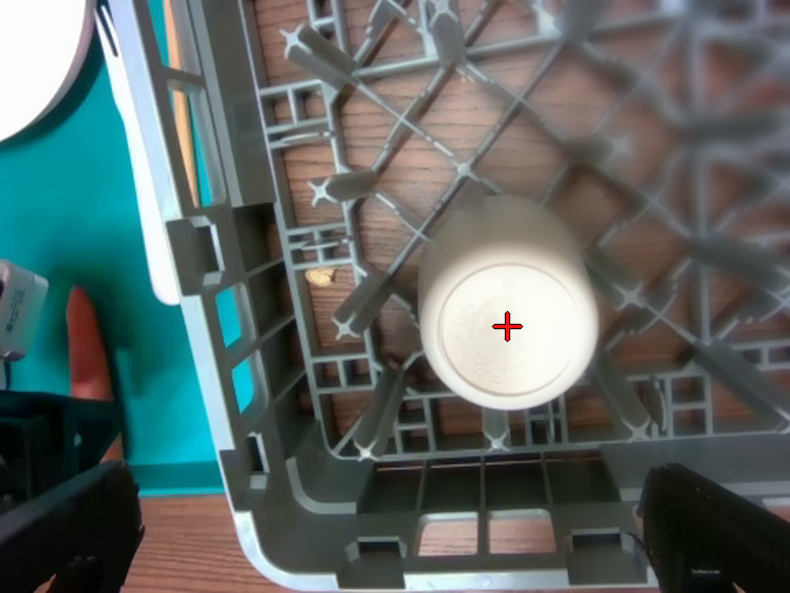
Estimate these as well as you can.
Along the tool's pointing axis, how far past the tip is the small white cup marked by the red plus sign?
Roughly 8cm.
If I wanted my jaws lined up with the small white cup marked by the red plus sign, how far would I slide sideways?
4cm to the right.
